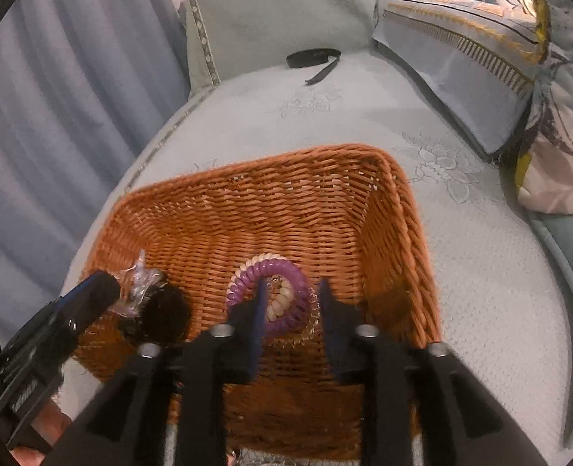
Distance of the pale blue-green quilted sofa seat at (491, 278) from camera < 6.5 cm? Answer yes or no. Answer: no
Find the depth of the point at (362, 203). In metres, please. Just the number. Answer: 0.180
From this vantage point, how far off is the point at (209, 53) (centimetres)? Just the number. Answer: 72.1
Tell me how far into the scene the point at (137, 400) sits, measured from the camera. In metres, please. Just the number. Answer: 0.044
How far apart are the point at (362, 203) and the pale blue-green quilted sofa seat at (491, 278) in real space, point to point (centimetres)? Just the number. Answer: 13.4
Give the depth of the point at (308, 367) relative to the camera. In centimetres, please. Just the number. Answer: 13.9
